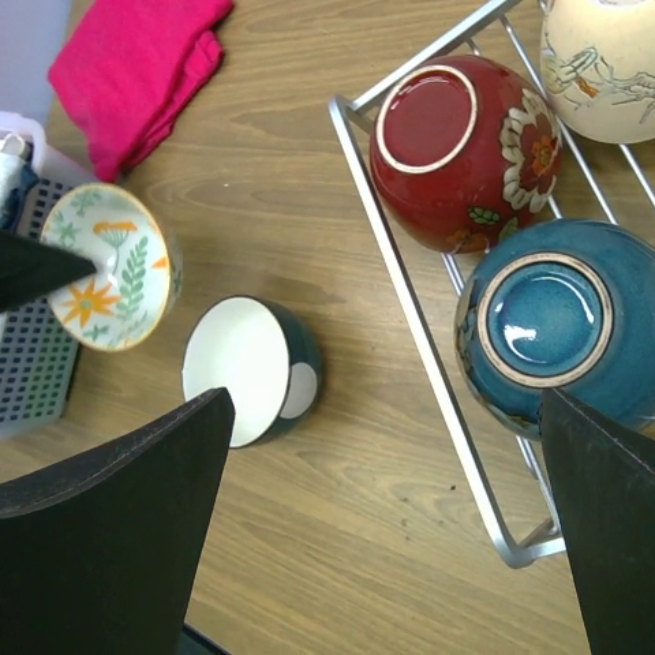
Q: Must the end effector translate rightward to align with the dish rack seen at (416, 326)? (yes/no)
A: Yes.
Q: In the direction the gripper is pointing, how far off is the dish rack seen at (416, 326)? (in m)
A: Still 0.107m.
